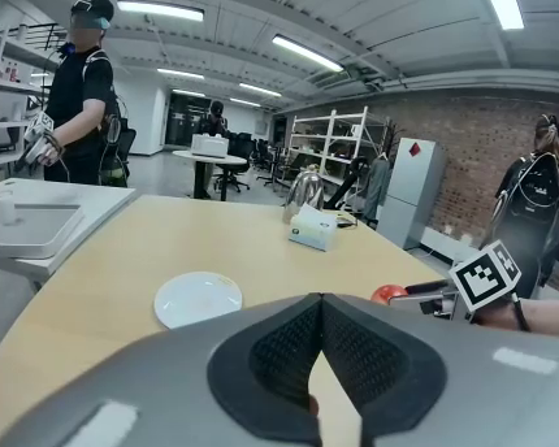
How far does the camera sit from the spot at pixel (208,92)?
191.6 in.
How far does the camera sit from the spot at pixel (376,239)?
28.8 in.
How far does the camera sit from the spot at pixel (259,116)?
198.2 in.
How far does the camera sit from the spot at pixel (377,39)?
70.6 in.
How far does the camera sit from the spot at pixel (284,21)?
71.1 in.
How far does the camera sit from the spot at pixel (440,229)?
87.6 in.
